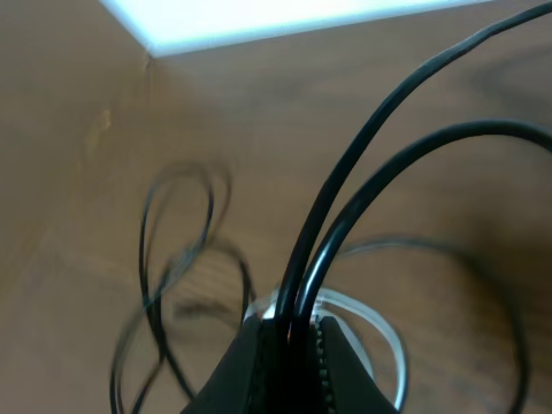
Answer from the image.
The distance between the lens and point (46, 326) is 17 inches.
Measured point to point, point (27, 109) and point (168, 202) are 10 inches apart.
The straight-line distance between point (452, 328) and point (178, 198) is 12 inches.
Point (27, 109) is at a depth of 20 inches.
